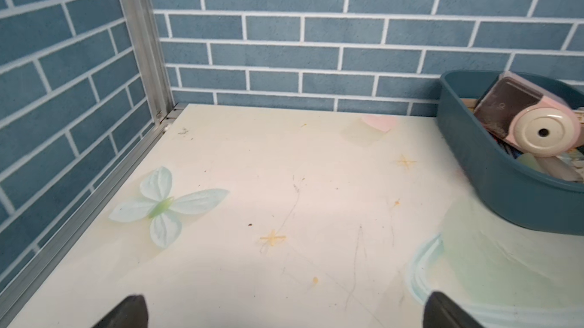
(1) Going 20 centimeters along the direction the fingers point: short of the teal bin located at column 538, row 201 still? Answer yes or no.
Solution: No.
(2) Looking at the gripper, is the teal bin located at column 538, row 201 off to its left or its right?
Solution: Right.
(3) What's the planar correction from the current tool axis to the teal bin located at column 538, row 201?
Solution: Right by 22.1 centimeters, down by 7.4 centimeters.
